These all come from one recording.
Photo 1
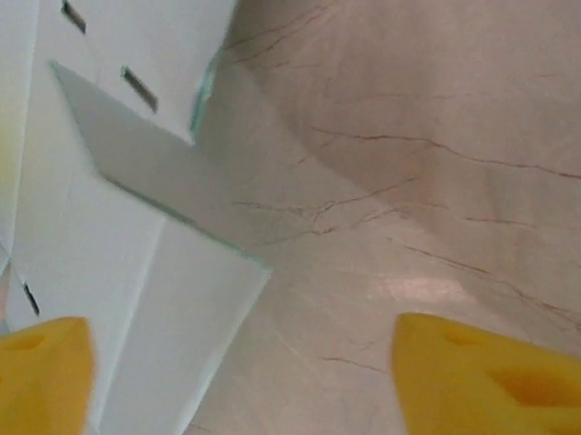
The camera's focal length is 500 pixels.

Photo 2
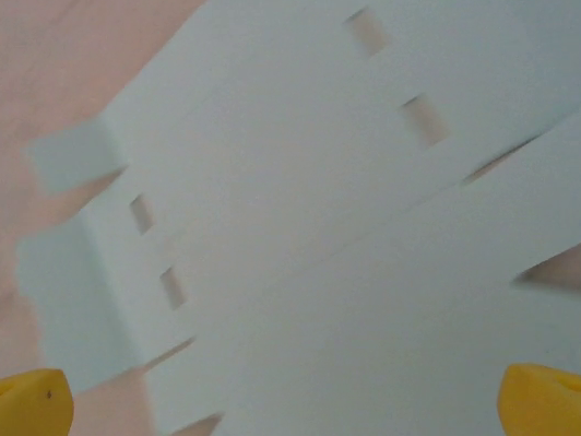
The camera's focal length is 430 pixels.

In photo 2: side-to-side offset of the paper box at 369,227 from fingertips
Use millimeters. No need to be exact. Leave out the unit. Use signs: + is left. -36
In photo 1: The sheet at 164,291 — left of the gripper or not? Yes.
